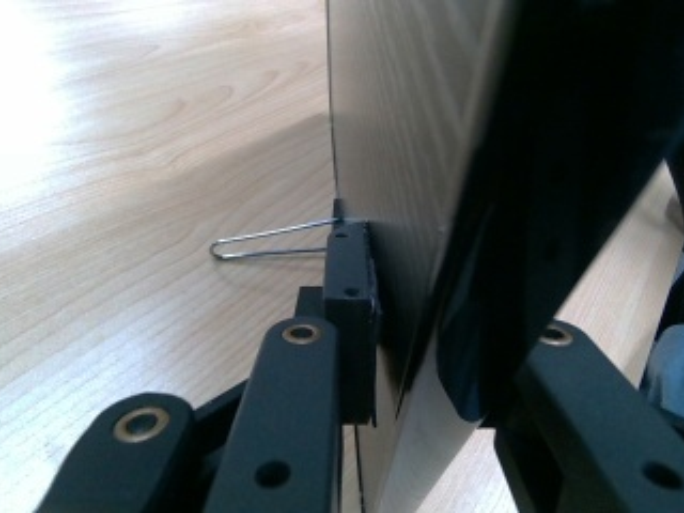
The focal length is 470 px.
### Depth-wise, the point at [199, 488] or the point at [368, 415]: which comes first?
the point at [199, 488]

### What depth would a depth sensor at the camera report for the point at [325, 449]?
5.4 cm

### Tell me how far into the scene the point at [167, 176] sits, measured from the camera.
27.9 cm

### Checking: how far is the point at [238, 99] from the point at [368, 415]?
30.5 cm

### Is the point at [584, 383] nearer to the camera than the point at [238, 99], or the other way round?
the point at [584, 383]

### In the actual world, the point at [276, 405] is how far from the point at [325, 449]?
1.0 cm

